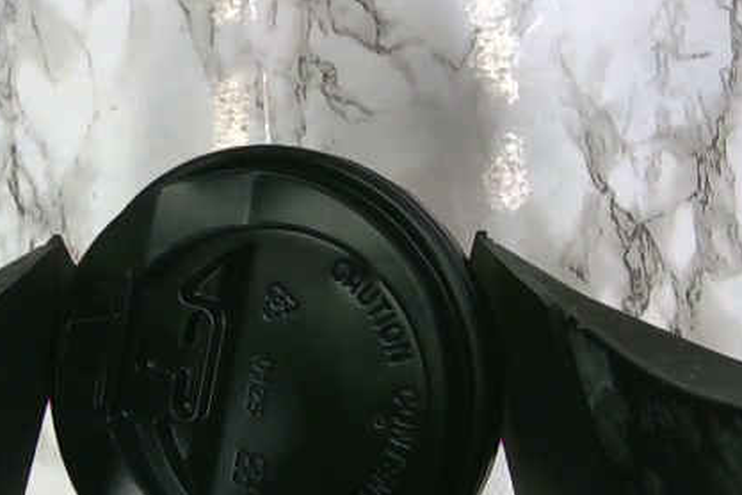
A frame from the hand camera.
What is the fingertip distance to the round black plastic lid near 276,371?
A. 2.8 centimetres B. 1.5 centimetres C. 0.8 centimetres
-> A
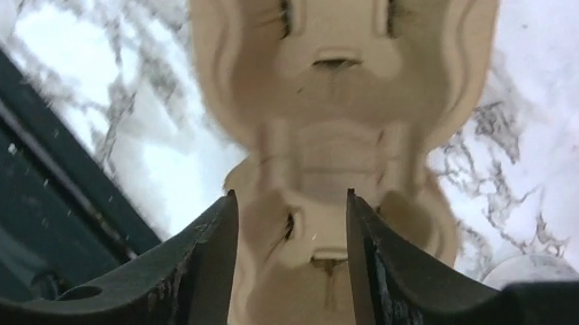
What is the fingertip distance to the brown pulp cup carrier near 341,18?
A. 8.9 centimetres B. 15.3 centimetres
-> A
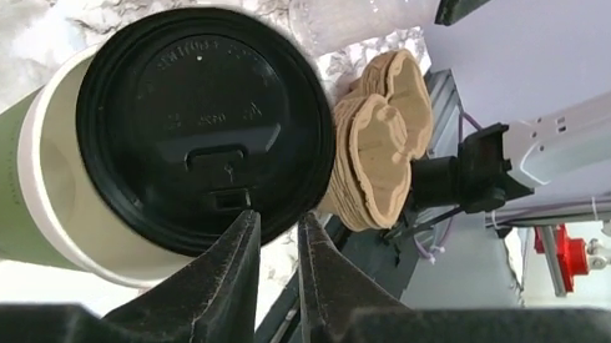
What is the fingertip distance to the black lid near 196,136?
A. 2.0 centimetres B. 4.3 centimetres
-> B
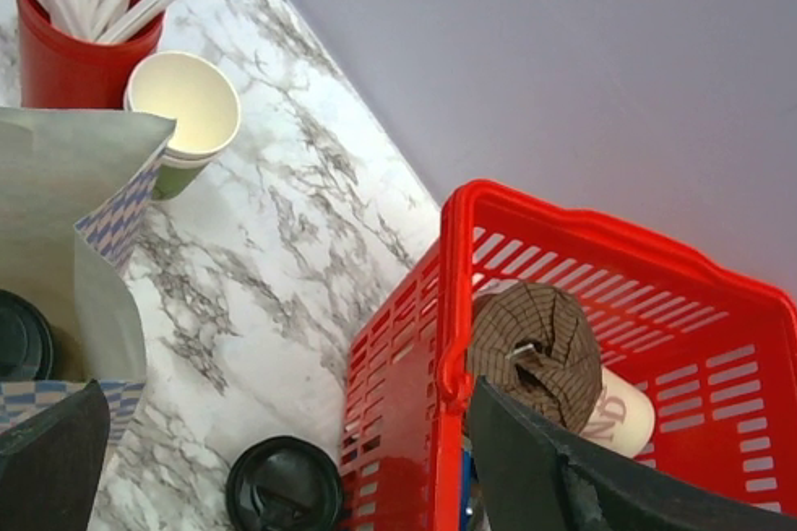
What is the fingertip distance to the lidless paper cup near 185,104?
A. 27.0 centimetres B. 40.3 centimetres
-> B
